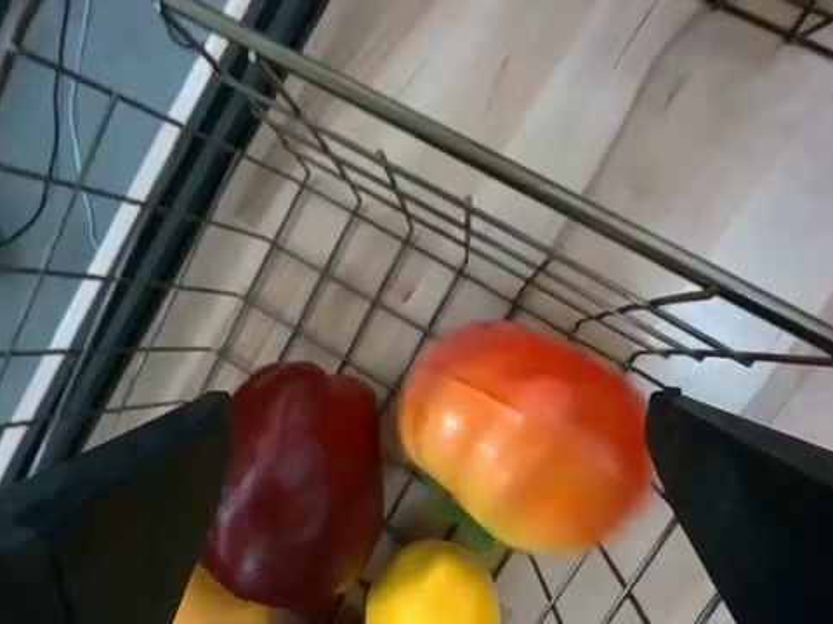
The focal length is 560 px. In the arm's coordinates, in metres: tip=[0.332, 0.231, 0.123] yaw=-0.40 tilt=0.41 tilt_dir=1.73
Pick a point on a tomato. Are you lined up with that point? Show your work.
Tomato: at (524, 435)
Spot straight below the gripper: (468, 384)
Error right in the image: about 0.015 m
Error up in the image: about -0.012 m
Image right, in the arm's axes = (cos(yaw), sin(yaw)) = (cos(-0.40), sin(-0.40)) = (0.921, -0.389)
Image up, in the arm's axes = (-sin(yaw), cos(yaw)) = (0.389, 0.921)
Move = error right * image right + error up * image up = 0.015 * (0.921, -0.389) + (-0.012) * (0.389, 0.921) = (0.009, -0.017) m
New position = tip + move = (0.332, 0.231) + (0.009, -0.017) = (0.341, 0.214) m
Distance to move = sqrt(0.009^2 + (-0.017)^2) = 0.019 m
Lined up (within 0.02 m)? 0.019 < 0.02, so yes
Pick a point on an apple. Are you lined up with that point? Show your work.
Apple: at (292, 486)
Spot straight below the gripper: (468, 384)
Error right in the image: about -0.058 m
Error up in the image: about -0.035 m
Image right, in the arm's axes = (cos(yaw), sin(yaw)) = (cos(-0.40), sin(-0.40)) = (0.921, -0.389)
Image up, in the arm's axes = (-sin(yaw), cos(yaw)) = (0.389, 0.921)
Move = error right * image right + error up * image up = -0.058 * (0.921, -0.389) + (-0.035) * (0.389, 0.921) = (-0.067, -0.010) m
New position = tip + move = (0.332, 0.231) + (-0.067, -0.010) = (0.265, 0.221) m
Distance to move = sqrt((-0.067)^2 + (-0.010)^2) = 0.068 m
Lined up (within 0.02 m)? 0.068 >= 0.02, so no
